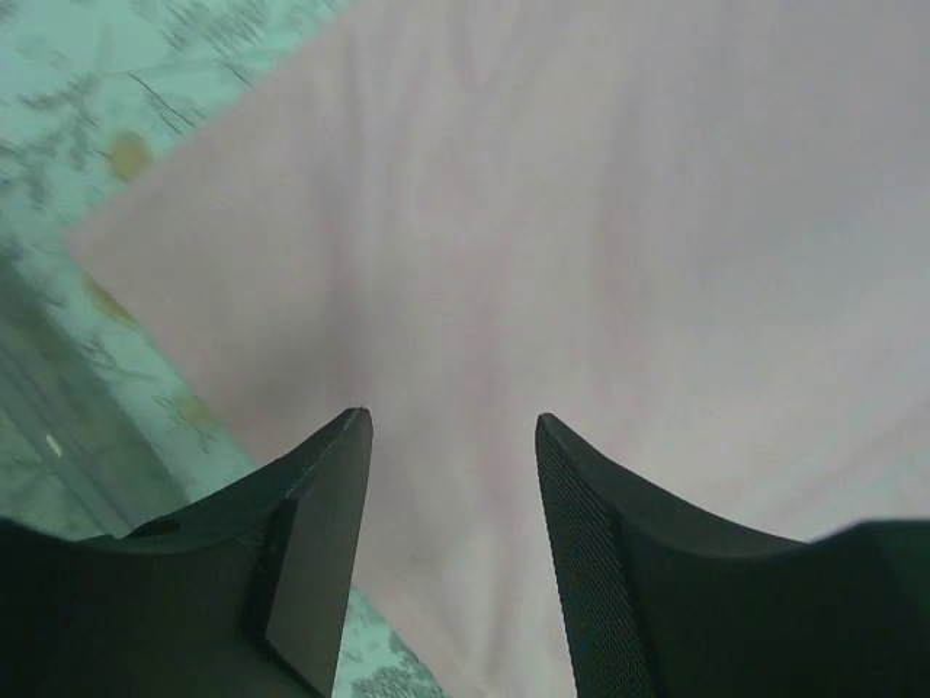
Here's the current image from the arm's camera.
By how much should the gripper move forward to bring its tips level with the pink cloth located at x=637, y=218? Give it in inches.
5.6 inches
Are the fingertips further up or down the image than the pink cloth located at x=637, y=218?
down
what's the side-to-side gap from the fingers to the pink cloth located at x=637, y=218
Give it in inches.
3.5 inches right
